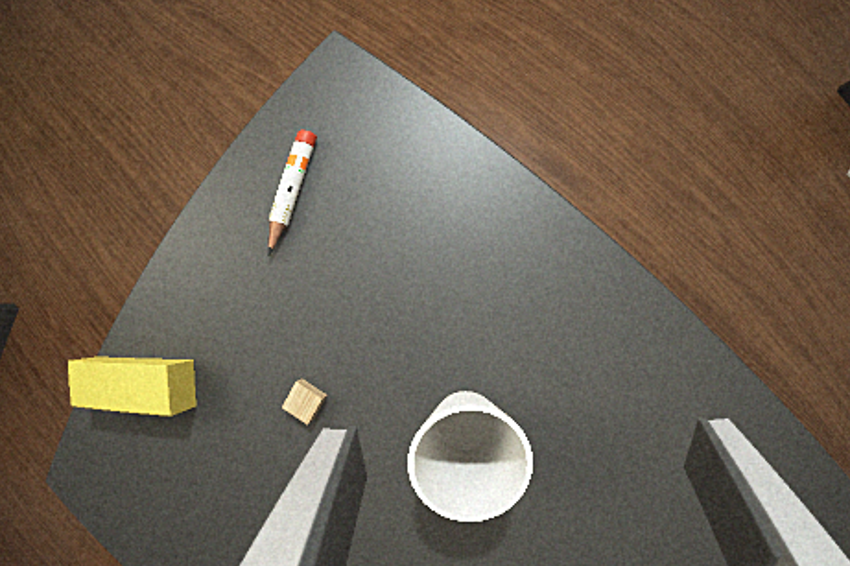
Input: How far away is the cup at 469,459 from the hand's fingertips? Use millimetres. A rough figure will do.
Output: 242 mm
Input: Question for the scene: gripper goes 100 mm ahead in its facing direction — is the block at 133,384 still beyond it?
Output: Yes
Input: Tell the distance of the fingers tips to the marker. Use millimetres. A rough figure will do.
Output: 298 mm
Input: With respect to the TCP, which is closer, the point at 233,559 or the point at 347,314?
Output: The point at 347,314
